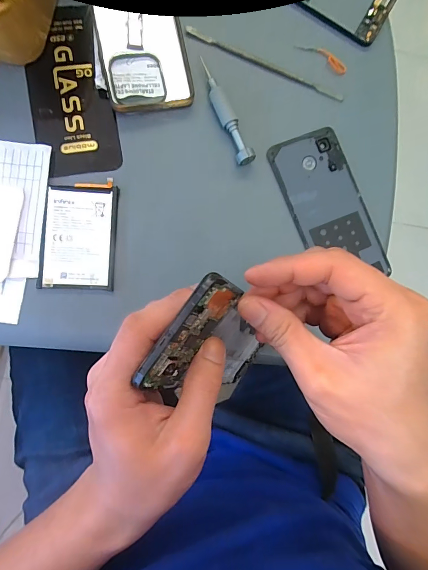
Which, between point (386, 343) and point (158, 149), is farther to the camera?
point (158, 149)

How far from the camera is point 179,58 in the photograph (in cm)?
33.5

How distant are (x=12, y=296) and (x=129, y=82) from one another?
0.740 ft

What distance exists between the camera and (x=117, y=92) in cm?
32.4

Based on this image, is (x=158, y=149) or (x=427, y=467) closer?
(x=427, y=467)

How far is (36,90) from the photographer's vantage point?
0.321 m

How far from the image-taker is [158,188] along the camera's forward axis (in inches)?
13.02

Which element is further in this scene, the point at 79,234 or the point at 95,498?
the point at 79,234

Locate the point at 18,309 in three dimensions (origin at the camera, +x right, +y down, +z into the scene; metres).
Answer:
(-0.171, 0.021, 0.302)

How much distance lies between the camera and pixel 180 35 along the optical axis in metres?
0.336

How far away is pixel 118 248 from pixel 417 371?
9.84 inches

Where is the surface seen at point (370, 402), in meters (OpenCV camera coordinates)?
(0.078, 0.058, 0.172)

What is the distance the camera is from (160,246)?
0.331 m

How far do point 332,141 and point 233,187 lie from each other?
11.0cm

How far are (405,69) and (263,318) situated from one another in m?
1.496

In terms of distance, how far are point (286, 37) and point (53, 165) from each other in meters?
0.266

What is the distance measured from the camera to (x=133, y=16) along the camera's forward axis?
328mm

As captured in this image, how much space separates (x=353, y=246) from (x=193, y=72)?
22.8 cm

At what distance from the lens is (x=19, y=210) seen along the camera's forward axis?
305 mm

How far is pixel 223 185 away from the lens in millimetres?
339

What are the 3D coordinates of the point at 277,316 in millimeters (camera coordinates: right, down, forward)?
(35, 18, 193)

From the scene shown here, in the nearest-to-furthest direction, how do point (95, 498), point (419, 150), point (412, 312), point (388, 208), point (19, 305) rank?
point (412, 312)
point (95, 498)
point (19, 305)
point (388, 208)
point (419, 150)

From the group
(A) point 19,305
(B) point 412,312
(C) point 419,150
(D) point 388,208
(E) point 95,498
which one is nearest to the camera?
(B) point 412,312
